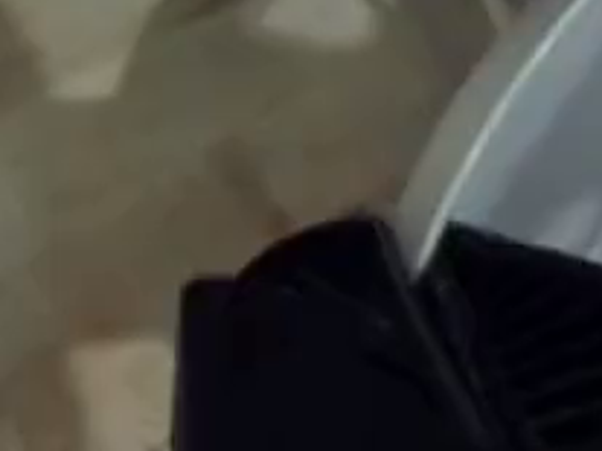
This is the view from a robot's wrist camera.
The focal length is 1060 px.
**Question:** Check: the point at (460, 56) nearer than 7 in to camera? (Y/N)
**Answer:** N

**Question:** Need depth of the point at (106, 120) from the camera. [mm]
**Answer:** ~361 mm

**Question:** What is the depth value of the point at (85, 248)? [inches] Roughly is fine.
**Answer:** ~14 in

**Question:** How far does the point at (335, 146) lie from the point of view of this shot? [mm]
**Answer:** ~407 mm

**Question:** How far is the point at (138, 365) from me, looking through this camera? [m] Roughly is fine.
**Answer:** ~0.38 m

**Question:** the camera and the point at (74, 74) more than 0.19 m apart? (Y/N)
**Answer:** Y

